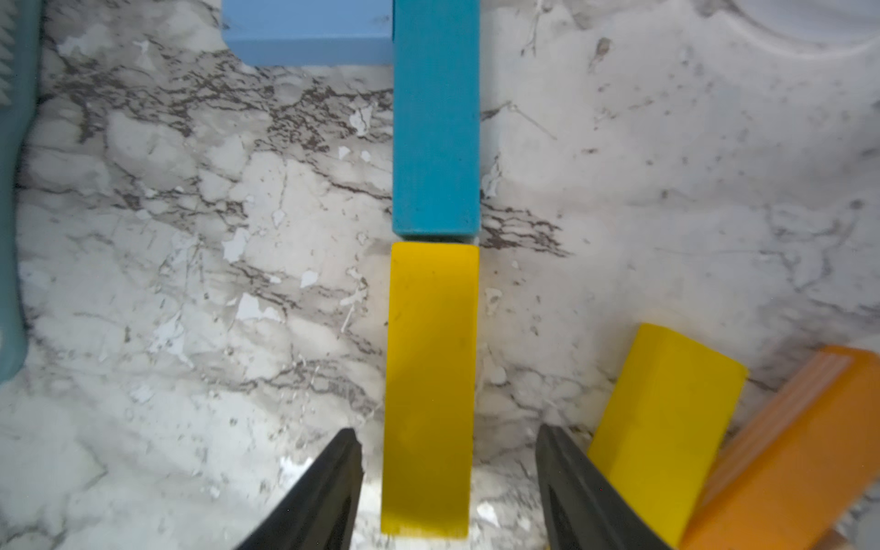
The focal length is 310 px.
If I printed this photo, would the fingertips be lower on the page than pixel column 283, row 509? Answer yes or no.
No.

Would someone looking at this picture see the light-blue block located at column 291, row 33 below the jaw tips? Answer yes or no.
No.

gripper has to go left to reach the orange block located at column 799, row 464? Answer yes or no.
No.

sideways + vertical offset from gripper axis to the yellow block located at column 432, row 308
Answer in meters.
The in-plane displacement from the gripper axis to the yellow block located at column 432, row 308 amounts to 0.004 meters to the left and 0.032 meters up.

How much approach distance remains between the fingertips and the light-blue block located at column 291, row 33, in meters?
Roughly 0.067 meters ahead of the tips.

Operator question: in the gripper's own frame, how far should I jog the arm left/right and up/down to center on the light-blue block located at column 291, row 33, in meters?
The gripper should go 0.053 meters to the left and 0.110 meters up.

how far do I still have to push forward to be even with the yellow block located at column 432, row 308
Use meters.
0.024 meters from the fingertips.

